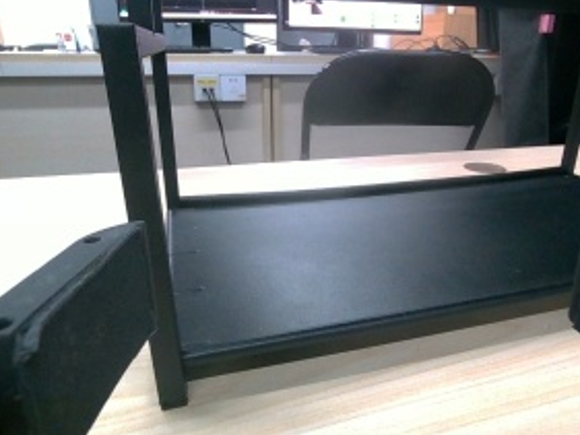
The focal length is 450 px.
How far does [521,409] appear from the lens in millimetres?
188

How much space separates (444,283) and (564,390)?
0.285 feet

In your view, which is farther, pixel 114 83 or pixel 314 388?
pixel 314 388

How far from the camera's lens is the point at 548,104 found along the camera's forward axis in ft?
4.72

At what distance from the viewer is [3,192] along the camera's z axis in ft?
1.61

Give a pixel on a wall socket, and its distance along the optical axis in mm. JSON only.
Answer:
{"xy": [219, 87], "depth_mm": 1506}

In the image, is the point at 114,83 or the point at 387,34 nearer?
the point at 114,83

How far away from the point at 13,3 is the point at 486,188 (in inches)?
146.17

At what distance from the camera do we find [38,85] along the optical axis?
1361mm

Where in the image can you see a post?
(137, 217)

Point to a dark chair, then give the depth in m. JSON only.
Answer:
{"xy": [397, 102], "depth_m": 1.038}

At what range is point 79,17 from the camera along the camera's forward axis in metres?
3.22

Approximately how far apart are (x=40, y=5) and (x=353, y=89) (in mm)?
3099

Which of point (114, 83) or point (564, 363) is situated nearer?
point (114, 83)

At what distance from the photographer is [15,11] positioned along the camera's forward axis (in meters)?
3.17

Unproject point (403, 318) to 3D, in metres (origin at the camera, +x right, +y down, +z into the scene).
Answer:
(0.058, 0.051, 0.226)

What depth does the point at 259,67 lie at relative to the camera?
1.51 metres

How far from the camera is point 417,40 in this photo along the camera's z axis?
81.31 inches

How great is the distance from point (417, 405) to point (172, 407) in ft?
0.35

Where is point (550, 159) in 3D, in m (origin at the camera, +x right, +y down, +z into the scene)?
(0.359, -0.080, 0.594)
